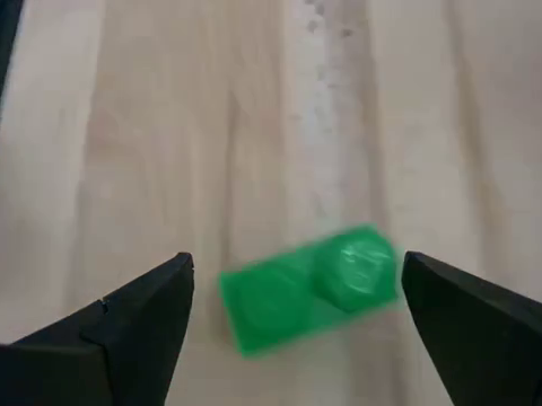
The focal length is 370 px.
Prompt: Which would the camera see as farther away: the spot at pixel (478, 78) or the spot at pixel (163, 343)?
Response: I think the spot at pixel (478, 78).

Prompt: Say whether the spot at pixel (527, 324) sits closer to the lens than the spot at pixel (530, 287) does. Reply YES or NO.
Response: YES.

Prompt: Quick check: how far is the spot at pixel (163, 343) from the spot at pixel (140, 263) in centimeters?
Response: Looks like 8.0 centimetres.

